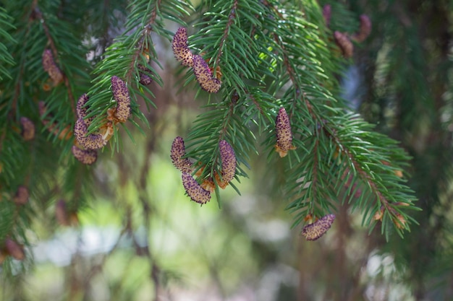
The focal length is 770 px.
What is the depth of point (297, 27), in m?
0.449
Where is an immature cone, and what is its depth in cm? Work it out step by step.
Pixel: (283, 133)
Opposite edges: (281, 107), (284, 156)
Span in pixels = √((284 − 281)² + (156 − 107)²) = 49 px
Physical span ≈ 2.5 cm
Distance from the camera = focal length × physical span ÷ span in pixels = 770 × 2.5 ÷ 49 = 39.3 cm
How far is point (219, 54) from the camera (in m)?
0.393
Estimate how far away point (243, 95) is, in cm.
39.8
